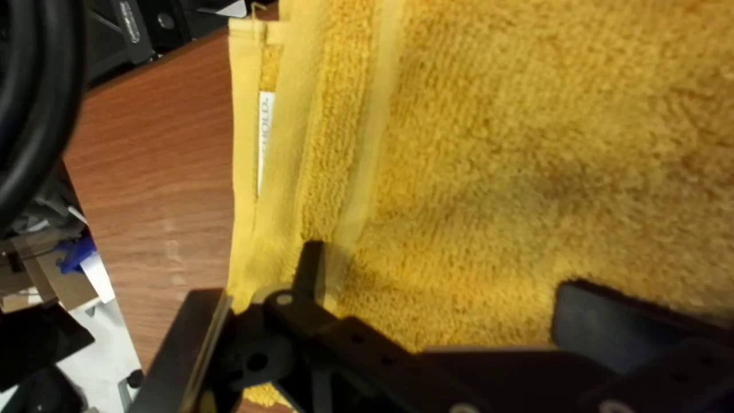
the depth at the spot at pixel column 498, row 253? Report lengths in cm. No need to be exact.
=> 14 cm.
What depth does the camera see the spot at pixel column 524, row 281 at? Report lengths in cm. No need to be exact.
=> 14 cm.
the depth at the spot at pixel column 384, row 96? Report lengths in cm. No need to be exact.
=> 14 cm.
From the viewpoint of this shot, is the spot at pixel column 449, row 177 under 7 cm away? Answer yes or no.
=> No.
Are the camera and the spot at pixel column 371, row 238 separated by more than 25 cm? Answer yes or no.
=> No.
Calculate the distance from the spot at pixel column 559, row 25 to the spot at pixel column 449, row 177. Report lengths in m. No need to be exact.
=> 0.05 m.
